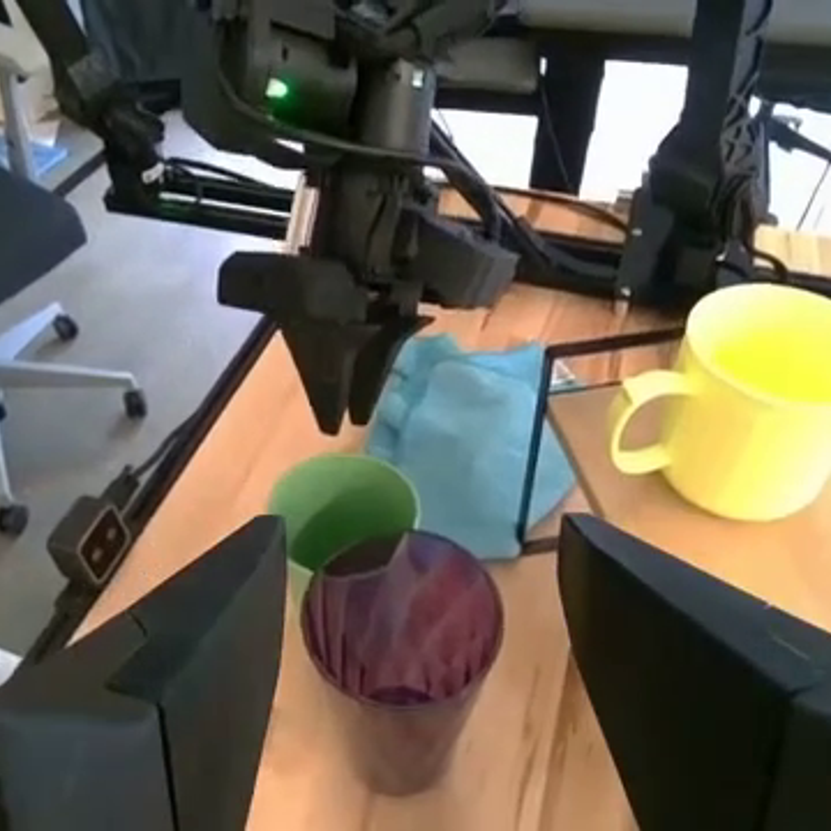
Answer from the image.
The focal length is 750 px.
Q: Quick one, camera's view: which side of the yellow mug is closer to the gripper, right or left?
A: left
Q: With pixel x growing to the right, is the yellow mug's x-coordinate larger or smaller than the gripper's in the camera image?
A: larger
